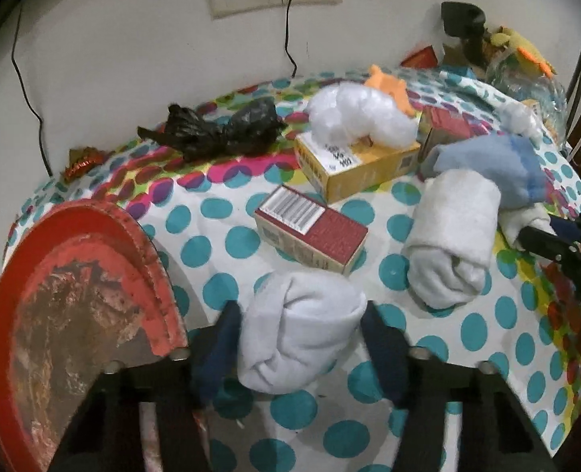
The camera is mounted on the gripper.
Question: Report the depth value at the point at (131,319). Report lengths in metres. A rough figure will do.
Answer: About 0.14 m.

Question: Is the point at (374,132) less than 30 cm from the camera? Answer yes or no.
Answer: Yes.

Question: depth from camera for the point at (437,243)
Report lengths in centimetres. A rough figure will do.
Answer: About 11 cm.

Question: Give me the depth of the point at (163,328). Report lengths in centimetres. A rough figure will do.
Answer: About 13 cm.

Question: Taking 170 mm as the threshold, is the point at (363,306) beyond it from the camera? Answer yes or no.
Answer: No.

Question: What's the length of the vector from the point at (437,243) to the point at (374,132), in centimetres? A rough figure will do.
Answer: About 8 cm.

